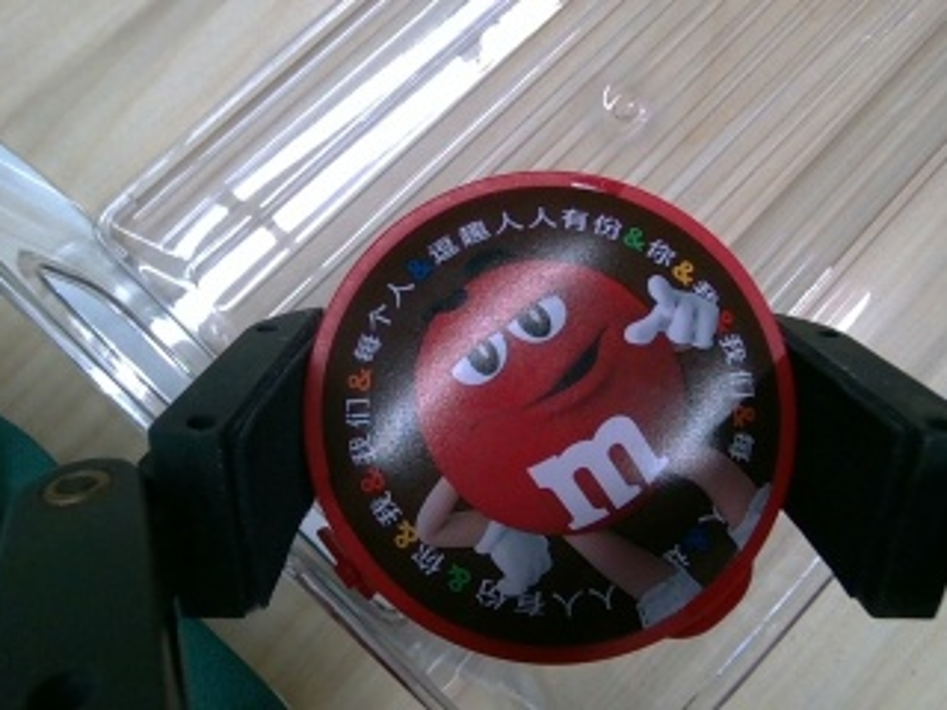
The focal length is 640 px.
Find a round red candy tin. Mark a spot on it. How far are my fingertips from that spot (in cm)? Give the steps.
Where the fingertips would meet: pixel (552, 397), depth ≈ 11.4 cm
Round red candy tin: pixel (551, 386), depth ≈ 8.1 cm
Ahead = object depth - fingertip depth = 8.1 - 11.4 = -3.3 cm
Right of the fingertips ≈ -0.3 cm
Down from the fingertips ≈ -0.4 cm
Total distance = sqrt(ahead^2 + right^2 + down^2) = sqrt((-3.3)^2 + (-0.3)^2 + (-0.4)^2) = 3.3 cm
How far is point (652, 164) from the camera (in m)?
0.182
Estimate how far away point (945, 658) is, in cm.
17.6
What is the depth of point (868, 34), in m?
0.192
